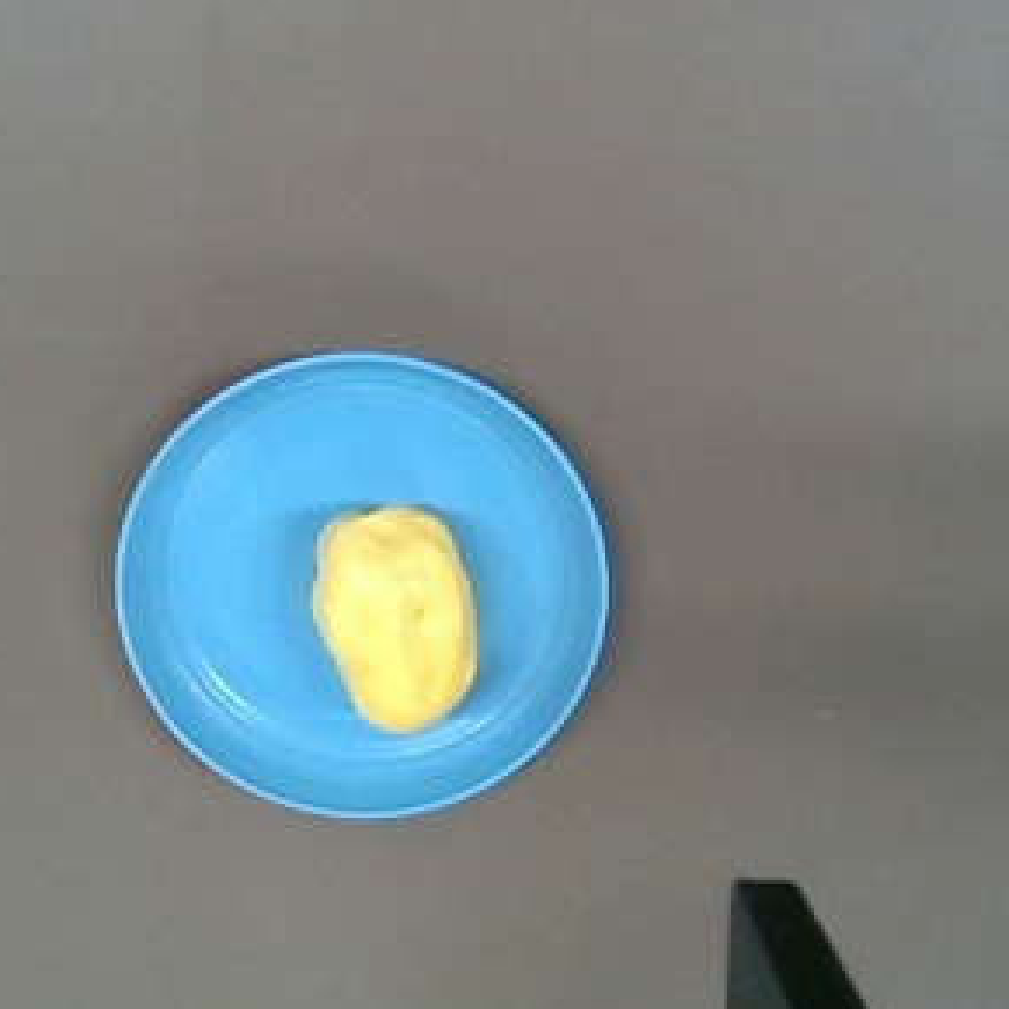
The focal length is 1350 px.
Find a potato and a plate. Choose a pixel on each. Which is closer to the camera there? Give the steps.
Potato: at (394, 614), depth: about 50.8 cm
Plate: at (203, 589), depth: about 56.0 cm
Depths: 50.8 < 56.0
Closer to the camera: potato
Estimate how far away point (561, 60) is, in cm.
51.6
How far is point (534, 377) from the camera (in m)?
0.543
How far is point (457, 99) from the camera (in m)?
0.519
